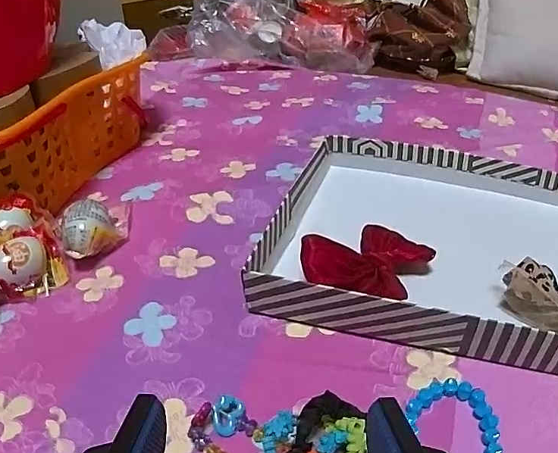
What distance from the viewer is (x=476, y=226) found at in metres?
0.39

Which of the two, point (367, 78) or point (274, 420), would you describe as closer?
point (274, 420)

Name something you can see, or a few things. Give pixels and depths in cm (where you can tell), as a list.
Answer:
- striped box lid (460, 335): 26.1 cm
- red bow (365, 260): 32.0 cm
- orange basket (43, 146): 41.7 cm
- blue bead bracelet (485, 422)

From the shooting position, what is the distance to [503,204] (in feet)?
1.36

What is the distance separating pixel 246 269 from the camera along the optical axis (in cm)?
30.1

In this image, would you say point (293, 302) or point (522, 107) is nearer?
point (293, 302)

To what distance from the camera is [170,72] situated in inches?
30.95

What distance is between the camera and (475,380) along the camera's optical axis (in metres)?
0.26

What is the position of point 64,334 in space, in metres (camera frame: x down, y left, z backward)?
(0.075, 0.156, -0.308)

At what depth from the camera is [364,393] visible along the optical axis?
0.26 metres

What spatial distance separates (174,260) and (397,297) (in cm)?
18.1

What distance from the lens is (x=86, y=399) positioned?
0.26 metres

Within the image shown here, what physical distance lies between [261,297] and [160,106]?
18.05 inches

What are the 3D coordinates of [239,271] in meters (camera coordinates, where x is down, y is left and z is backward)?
(0.034, 0.030, -0.355)

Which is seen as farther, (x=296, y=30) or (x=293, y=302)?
(x=296, y=30)

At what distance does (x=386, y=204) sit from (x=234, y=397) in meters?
0.23

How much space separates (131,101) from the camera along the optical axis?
52.5 cm

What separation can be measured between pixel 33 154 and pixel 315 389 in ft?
1.10
